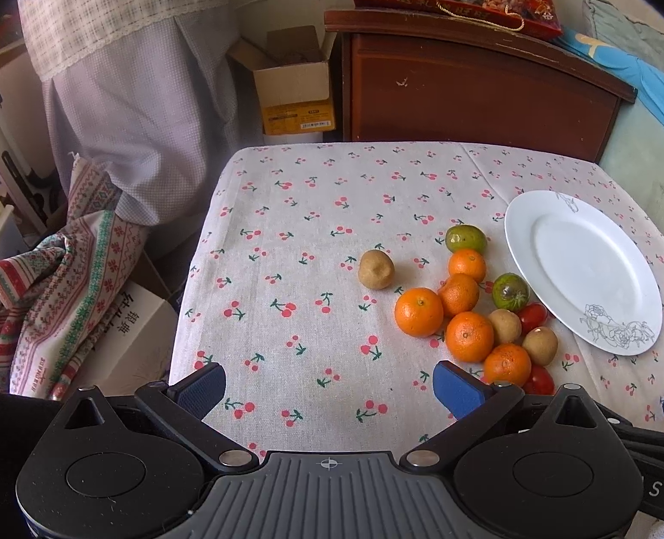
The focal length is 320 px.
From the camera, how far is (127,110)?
0.363 m

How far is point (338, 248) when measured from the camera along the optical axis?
0.852 ft

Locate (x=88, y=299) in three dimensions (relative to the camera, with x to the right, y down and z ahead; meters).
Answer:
(-0.288, 0.031, 0.297)

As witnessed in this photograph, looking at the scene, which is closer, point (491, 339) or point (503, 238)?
point (491, 339)

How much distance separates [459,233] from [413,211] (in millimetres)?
62

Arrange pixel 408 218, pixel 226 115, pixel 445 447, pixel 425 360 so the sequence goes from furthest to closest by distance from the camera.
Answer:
pixel 226 115 > pixel 408 218 > pixel 425 360 > pixel 445 447

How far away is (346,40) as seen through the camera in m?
0.320

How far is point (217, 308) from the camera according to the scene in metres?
0.221

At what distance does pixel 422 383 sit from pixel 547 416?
0.123m

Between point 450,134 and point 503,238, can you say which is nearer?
point 503,238

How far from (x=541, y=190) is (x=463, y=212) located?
0.361 feet

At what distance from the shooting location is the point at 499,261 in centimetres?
24.7

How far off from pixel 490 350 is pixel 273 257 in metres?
0.175

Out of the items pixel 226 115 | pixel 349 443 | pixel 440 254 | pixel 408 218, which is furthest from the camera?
pixel 226 115

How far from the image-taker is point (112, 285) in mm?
338

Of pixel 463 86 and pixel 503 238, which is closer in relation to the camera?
pixel 503 238

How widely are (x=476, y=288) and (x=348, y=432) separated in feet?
0.412

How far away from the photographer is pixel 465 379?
0.109m

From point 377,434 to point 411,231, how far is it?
0.566ft

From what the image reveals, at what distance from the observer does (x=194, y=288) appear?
0.235m

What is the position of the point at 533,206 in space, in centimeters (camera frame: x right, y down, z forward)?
(20.8, -6.9, 28.2)

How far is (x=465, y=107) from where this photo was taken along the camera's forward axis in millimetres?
366

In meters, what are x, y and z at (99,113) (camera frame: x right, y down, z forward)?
(-0.344, -0.239, 0.342)
